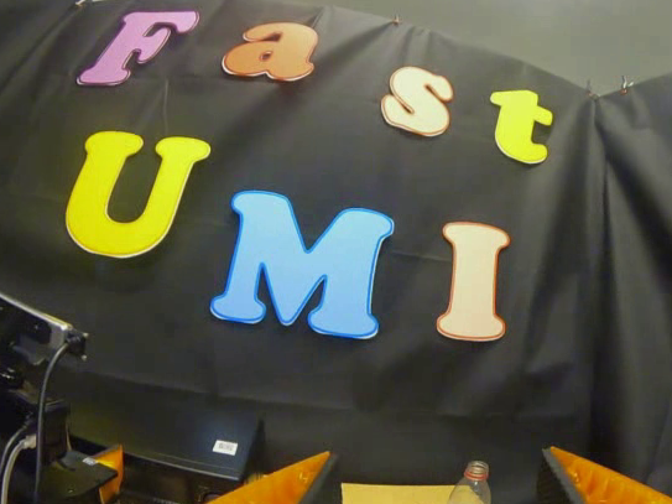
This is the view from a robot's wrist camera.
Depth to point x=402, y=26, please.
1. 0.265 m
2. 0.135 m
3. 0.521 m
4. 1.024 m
4.
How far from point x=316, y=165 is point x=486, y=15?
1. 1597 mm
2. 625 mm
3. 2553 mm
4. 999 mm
4.
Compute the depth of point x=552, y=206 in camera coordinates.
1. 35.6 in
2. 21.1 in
1.
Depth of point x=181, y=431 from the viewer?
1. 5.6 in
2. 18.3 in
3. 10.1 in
2.
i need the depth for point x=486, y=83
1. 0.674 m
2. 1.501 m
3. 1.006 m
3.
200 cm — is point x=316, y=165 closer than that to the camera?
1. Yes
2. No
1.
